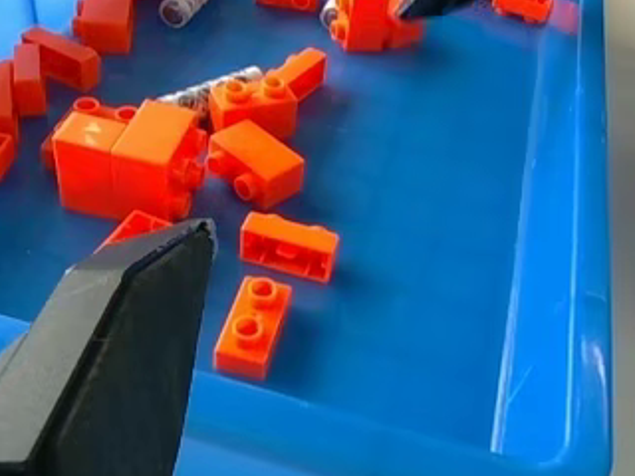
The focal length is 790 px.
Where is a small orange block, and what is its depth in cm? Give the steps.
Position in the image: (254, 324)
Edges: (228, 320), (279, 337)
Span in pixels = √((279 - 228)² + (337 - 320)²) = 54 px
Real span ≈ 1.5 cm
Depth = focal length · real span / span in pixels = 790 · 1.5 / 54 = 21.9 cm
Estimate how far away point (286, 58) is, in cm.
33.2
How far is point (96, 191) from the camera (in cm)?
25.2
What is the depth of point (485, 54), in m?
0.39
